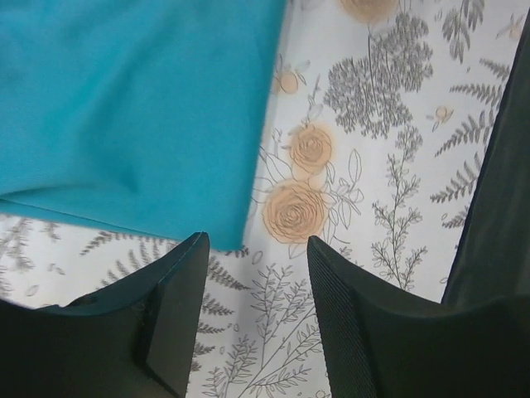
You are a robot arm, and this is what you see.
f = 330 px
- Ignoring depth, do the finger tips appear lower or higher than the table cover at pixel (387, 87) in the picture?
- lower
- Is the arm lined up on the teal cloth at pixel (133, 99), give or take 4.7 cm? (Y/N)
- N
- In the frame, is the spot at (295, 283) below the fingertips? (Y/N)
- Y
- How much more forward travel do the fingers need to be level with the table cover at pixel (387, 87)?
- approx. 10.6 cm
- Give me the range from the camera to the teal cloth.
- approx. 18.4 cm
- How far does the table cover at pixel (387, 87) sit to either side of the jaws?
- 8.2 cm to the right
